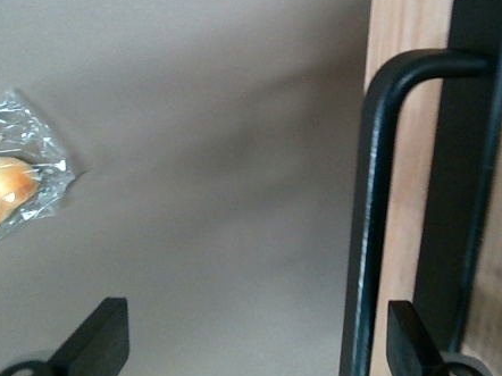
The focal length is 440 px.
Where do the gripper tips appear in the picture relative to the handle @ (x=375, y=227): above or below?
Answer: The gripper tips appear below the handle @ (x=375, y=227) in the picture.
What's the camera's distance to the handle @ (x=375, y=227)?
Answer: The camera is 13 centimetres from the handle @ (x=375, y=227).
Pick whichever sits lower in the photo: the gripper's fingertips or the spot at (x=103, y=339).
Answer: In the photo, the spot at (x=103, y=339) appears lower than the gripper's fingertips.
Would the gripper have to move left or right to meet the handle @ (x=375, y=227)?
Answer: Right, no doubt.
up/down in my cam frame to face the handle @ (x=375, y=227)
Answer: Up.
